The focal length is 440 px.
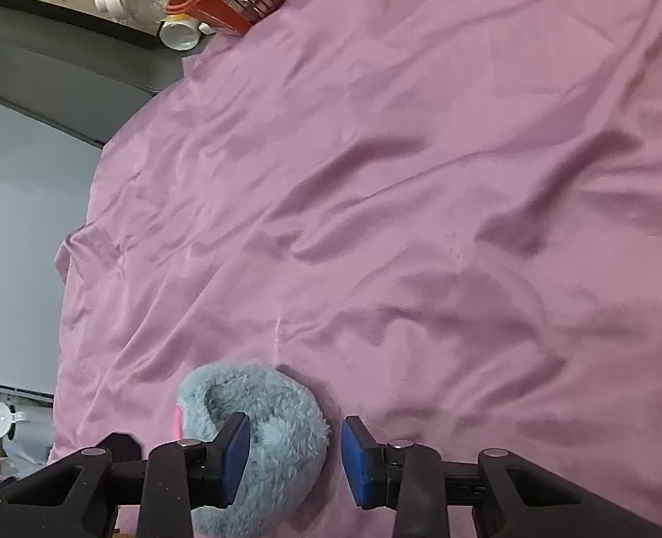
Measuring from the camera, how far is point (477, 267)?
17.9 centimetres

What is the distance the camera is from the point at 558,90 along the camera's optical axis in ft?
0.628

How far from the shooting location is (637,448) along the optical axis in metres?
0.129

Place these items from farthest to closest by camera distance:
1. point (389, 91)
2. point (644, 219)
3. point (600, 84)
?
point (389, 91) > point (600, 84) > point (644, 219)

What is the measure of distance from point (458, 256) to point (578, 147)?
74mm

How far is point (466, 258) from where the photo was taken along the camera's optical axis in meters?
0.183

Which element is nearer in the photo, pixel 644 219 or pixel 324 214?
pixel 644 219

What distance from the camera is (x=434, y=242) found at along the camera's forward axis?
0.200 m

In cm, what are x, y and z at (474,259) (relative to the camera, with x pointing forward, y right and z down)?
(18.0, 6.1, -0.5)

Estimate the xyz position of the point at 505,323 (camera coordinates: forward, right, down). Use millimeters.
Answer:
(174, 74, 21)

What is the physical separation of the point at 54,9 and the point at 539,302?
0.712 meters

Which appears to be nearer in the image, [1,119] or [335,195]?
[335,195]

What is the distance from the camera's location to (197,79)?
1.366ft

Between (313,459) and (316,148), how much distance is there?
0.195m

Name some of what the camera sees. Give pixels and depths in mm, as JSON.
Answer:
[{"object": "bedsheet", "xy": [457, 195], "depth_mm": 194}]

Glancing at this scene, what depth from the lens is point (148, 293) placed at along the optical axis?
1.206 feet

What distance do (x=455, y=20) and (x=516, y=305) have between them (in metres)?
0.184

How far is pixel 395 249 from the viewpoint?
218mm
